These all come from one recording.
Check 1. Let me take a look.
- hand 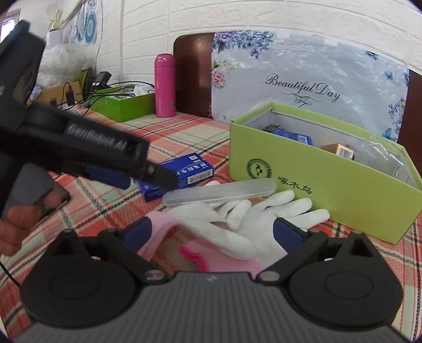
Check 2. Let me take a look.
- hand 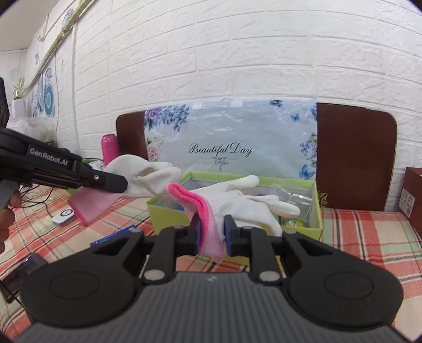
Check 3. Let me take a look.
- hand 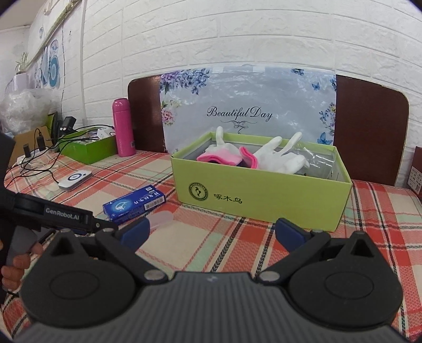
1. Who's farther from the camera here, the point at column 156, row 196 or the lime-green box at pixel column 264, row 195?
point at column 156, row 196
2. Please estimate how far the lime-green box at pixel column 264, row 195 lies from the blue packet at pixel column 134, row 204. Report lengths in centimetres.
21.1
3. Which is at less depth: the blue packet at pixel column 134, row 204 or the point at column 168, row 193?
blue packet at pixel column 134, row 204
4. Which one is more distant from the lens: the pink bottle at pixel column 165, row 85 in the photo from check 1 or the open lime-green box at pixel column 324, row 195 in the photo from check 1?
pink bottle
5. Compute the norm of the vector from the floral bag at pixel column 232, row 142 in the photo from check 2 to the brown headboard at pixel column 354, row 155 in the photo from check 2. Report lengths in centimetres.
29.3
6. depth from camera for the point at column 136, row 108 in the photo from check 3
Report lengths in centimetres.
61.5
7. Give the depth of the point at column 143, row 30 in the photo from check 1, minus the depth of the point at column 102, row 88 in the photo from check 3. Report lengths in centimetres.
-10.5
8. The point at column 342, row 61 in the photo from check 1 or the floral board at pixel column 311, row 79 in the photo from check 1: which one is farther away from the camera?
floral board at pixel column 311, row 79 in the photo from check 1
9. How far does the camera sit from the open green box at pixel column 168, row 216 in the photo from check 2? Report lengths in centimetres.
30.5
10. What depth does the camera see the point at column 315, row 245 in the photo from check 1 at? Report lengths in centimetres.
7.3
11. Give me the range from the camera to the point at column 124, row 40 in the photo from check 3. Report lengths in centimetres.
55.3
